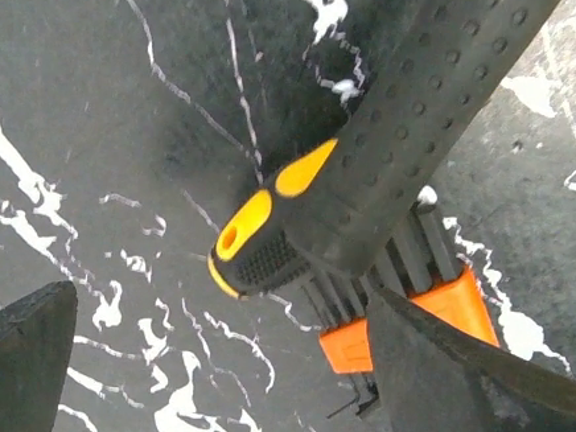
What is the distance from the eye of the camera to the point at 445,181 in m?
0.16

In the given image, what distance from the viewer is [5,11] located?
148mm

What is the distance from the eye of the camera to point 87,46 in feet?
0.49

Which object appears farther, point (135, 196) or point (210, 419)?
point (210, 419)

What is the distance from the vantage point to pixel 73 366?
213mm

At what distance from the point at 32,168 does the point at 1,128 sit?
0.048ft

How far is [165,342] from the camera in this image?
202mm

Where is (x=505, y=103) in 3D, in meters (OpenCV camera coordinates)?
(0.053, -0.028, 0.148)

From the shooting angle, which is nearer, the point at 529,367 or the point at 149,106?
the point at 529,367

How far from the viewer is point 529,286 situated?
17.4 cm

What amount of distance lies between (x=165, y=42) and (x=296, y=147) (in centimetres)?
4.5

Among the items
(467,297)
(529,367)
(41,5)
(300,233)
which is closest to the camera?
(529,367)

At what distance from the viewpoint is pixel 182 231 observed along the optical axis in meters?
0.18

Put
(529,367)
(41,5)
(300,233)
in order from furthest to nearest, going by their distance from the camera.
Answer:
(41,5) → (300,233) → (529,367)

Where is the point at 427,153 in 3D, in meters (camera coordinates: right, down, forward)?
(0.026, -0.012, 0.114)

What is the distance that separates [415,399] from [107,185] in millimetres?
110

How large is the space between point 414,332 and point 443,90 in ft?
0.15

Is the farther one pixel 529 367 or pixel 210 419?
pixel 210 419

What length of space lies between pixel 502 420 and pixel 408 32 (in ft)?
0.23

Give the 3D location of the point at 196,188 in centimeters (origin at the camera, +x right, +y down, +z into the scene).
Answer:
(-2.8, -0.8, 16.9)

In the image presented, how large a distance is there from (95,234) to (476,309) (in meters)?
0.12

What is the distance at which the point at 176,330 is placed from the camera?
0.650 feet

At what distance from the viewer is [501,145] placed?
0.15 m
